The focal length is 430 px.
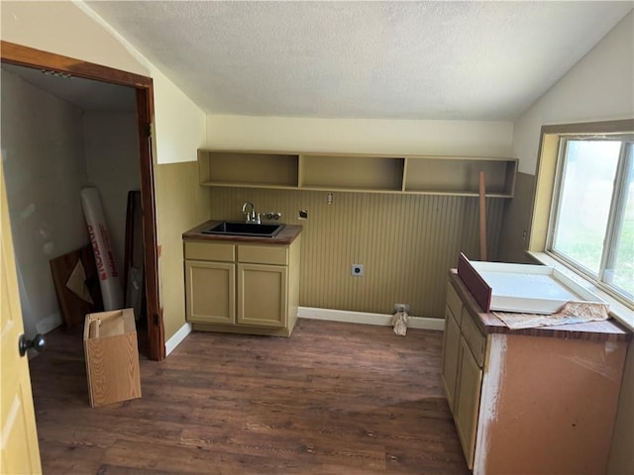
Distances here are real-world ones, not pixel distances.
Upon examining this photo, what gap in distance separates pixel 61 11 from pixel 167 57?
0.73 m

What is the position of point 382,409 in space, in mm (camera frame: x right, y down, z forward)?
(405, 1058, 2639)

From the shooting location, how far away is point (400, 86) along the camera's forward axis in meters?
2.94

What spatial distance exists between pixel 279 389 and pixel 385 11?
2.30m

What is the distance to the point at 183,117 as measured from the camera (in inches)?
130

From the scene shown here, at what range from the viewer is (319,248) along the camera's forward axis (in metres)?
3.87

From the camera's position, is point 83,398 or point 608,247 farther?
point 83,398

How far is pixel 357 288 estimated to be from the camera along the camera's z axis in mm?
3904

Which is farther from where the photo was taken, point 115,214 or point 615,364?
point 115,214

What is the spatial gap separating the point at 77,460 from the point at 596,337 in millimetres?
2503

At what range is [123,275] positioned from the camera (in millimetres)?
3986

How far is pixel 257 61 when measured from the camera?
271cm

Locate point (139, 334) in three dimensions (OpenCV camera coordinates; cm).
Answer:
(-148, 81, 357)

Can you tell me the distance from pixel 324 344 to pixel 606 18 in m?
2.73

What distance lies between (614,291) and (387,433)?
139cm

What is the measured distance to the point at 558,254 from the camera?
2.78 metres

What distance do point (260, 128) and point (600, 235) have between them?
2.65 metres

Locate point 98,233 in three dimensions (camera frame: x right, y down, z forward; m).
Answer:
(-1.90, -0.04, 3.73)

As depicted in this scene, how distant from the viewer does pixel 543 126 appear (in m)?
2.86

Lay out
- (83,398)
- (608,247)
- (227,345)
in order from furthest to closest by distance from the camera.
(227,345), (83,398), (608,247)

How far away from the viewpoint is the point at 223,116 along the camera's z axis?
3750 mm

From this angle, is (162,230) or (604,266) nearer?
(604,266)

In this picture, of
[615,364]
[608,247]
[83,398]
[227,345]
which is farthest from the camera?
[227,345]
